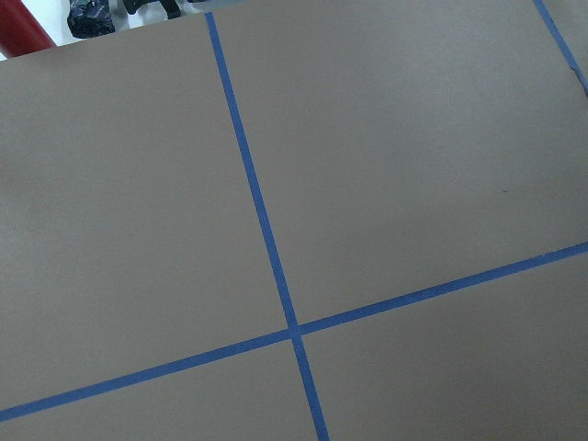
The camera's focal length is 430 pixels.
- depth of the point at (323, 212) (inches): 18.1
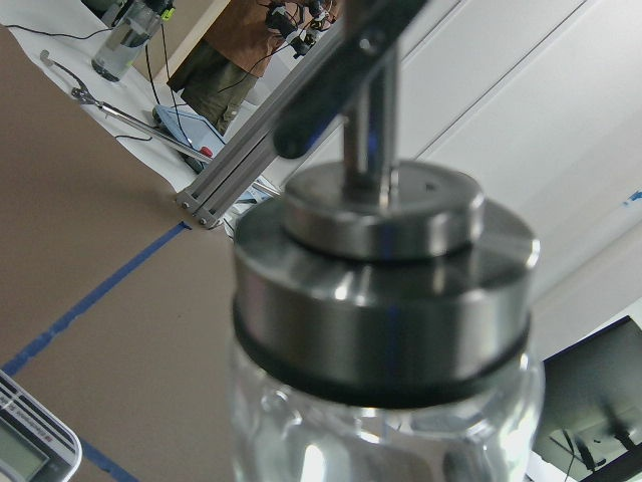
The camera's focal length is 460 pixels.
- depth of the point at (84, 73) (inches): 38.3
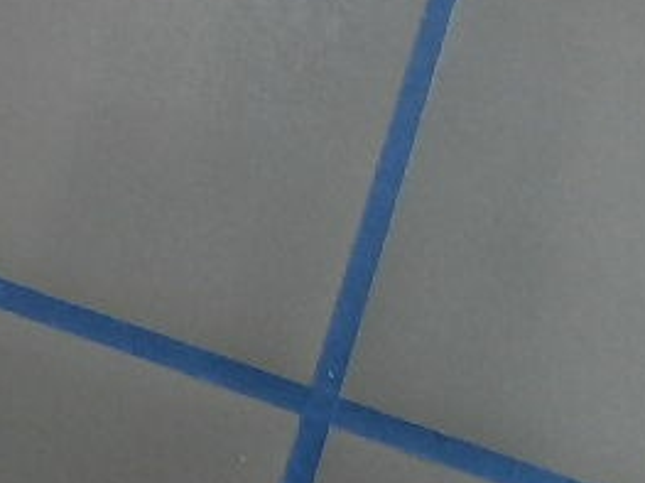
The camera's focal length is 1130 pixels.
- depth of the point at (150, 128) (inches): 15.9
